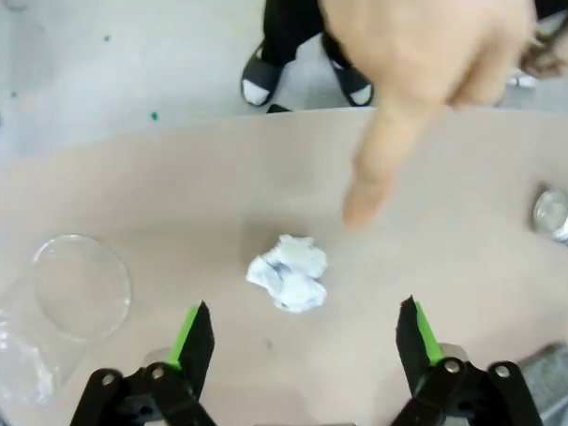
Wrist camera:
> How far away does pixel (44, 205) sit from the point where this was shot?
around 21.0 centimeters
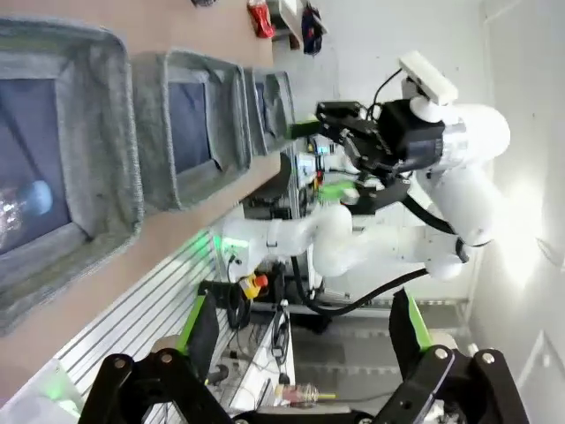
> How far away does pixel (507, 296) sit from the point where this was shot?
around 243.2 centimeters
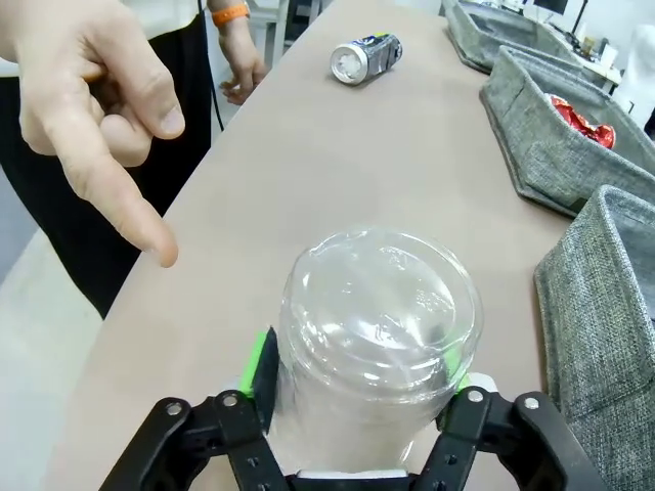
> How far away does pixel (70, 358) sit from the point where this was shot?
around 98.6 centimeters
